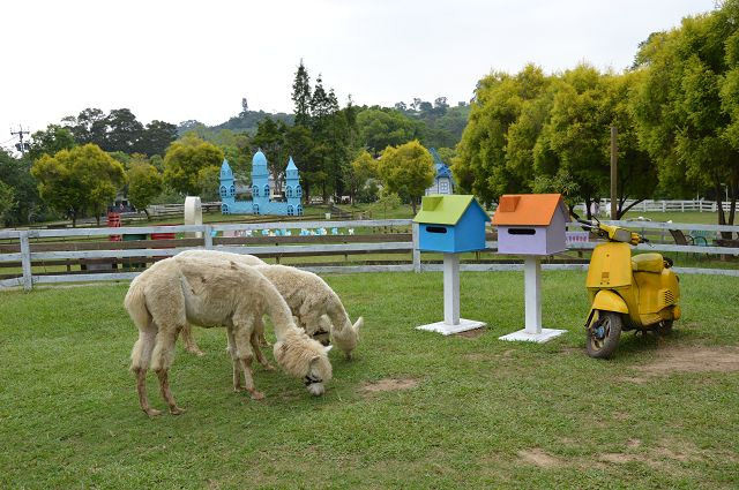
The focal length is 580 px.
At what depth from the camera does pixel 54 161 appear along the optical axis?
36594 mm

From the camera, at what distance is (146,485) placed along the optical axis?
12.8 feet

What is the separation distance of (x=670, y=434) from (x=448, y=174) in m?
58.8

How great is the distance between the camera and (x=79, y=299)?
10.8 metres

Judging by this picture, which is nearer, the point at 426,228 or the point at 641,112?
the point at 426,228

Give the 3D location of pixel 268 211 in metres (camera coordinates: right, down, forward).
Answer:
(-8.55, -2.83, 48.72)

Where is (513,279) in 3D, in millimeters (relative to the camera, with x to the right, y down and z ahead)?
(2923, 704, 11703)

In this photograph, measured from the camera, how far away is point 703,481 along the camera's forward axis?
11.9 ft

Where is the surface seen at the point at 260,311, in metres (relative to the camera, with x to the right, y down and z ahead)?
(-1.10, 0.68, 5.82)

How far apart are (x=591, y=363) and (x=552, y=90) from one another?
15.2 meters

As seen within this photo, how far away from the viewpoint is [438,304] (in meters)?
9.50

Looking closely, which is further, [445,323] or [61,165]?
[61,165]

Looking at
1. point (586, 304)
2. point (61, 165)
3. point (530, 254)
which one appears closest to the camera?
point (530, 254)

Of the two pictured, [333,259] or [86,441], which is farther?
[333,259]

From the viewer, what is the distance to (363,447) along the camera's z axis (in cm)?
432

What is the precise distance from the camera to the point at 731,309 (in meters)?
8.38

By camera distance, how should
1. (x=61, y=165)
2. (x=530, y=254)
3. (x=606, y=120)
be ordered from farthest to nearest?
(x=61, y=165)
(x=606, y=120)
(x=530, y=254)

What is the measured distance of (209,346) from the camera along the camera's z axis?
762cm

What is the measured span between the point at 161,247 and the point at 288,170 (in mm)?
34384

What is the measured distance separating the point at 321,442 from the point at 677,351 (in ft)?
14.4

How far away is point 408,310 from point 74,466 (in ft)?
18.6

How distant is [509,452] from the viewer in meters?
4.14

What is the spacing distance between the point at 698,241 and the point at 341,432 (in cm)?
1516
